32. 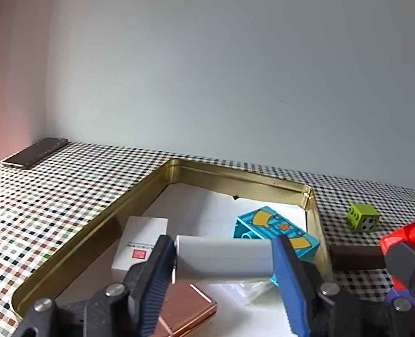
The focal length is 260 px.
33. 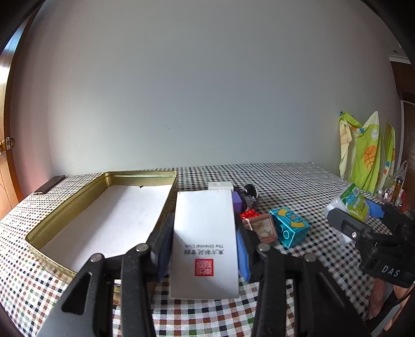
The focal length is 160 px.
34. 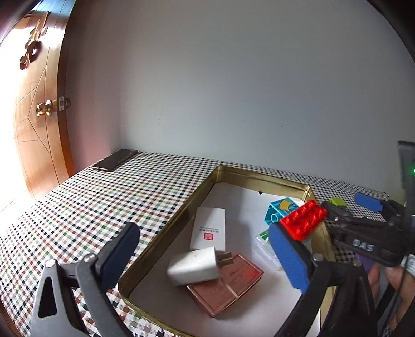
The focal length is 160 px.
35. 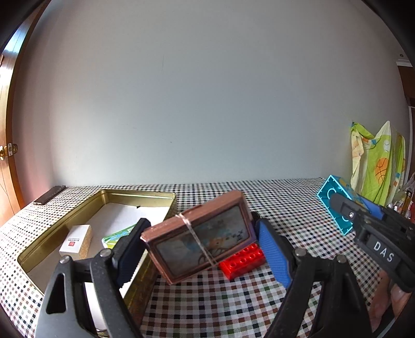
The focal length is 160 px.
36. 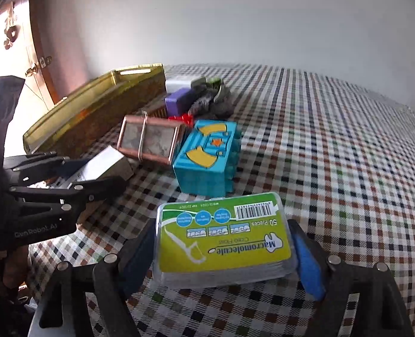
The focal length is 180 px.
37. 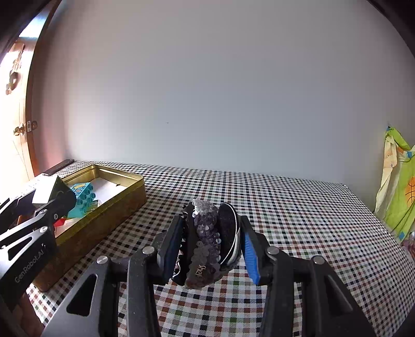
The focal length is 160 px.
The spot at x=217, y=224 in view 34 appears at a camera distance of twenty centimetres.
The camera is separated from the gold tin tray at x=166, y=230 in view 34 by seventeen centimetres.
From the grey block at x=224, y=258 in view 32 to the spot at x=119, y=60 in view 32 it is forty-eight centimetres.
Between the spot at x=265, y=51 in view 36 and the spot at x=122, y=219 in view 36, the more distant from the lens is the spot at x=265, y=51 in view 36.
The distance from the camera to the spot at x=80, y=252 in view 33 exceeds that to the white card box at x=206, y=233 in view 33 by six centimetres.
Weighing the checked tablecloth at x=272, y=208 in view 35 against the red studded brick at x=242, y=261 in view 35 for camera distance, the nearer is the red studded brick.
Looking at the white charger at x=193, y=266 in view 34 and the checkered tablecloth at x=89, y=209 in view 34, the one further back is the checkered tablecloth.
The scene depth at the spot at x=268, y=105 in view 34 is forty-one centimetres.
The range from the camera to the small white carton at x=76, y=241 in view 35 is seventeen centimetres.
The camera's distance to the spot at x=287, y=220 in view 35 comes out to thirty-one centimetres.
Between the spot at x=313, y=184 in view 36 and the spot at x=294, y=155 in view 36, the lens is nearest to the spot at x=313, y=184 in view 36.
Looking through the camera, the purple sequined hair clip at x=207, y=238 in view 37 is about ten centimetres away.
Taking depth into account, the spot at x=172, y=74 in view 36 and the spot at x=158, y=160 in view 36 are thirty-six centimetres apart.
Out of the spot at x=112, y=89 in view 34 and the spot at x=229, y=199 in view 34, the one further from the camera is the spot at x=112, y=89 in view 34.
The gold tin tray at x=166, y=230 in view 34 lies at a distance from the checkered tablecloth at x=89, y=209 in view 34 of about twenty centimetres.
